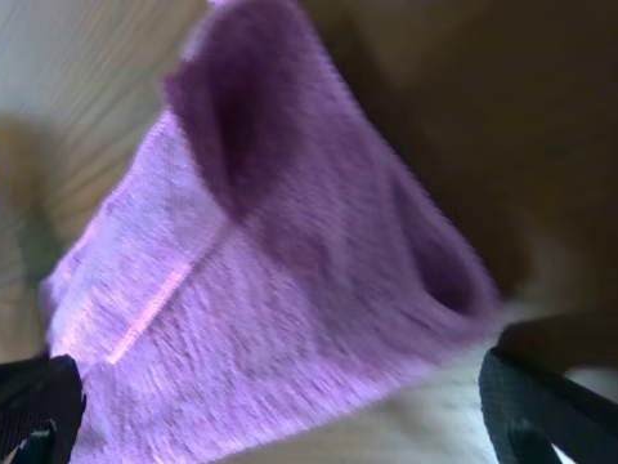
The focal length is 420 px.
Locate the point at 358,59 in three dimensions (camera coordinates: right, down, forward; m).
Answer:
(0.013, -0.046, 0.113)

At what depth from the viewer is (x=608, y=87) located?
0.08m

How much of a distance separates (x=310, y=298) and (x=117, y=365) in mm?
132

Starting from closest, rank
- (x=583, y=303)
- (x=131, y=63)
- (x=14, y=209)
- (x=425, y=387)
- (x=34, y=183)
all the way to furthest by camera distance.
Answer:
1. (x=583, y=303)
2. (x=425, y=387)
3. (x=131, y=63)
4. (x=34, y=183)
5. (x=14, y=209)

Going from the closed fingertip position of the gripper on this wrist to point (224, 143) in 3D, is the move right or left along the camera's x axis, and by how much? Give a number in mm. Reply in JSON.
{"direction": "left", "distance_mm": 19}

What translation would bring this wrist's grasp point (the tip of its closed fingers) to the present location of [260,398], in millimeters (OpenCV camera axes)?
(-7, 20, 41)

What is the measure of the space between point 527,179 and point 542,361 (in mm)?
38

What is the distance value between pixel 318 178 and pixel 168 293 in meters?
0.09

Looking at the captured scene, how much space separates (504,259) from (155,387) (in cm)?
15.2

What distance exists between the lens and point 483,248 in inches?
3.85

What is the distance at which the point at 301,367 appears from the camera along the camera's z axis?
12.3 centimetres

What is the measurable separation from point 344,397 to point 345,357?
0.039 feet

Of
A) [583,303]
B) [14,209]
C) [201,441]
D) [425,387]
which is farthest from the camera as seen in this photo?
[14,209]

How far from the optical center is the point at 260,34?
119mm

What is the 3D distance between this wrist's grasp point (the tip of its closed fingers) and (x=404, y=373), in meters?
0.03

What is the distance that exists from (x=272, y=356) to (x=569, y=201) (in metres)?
0.09

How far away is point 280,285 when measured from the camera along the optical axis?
0.13m

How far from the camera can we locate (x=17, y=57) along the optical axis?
0.959 ft

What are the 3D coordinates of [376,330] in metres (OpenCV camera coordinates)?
(0.017, 0.025, 0.108)

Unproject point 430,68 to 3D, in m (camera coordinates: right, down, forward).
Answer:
(0.029, -0.039, 0.102)

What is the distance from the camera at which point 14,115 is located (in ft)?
1.00

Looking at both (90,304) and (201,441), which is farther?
(90,304)

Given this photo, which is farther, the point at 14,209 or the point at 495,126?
the point at 14,209

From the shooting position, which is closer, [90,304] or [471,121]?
[471,121]

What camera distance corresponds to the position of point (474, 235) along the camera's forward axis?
9.9 cm

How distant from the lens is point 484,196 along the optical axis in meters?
0.10

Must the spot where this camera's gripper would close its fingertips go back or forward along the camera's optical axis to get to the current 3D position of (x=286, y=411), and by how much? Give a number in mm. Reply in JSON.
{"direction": "forward", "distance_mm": 35}
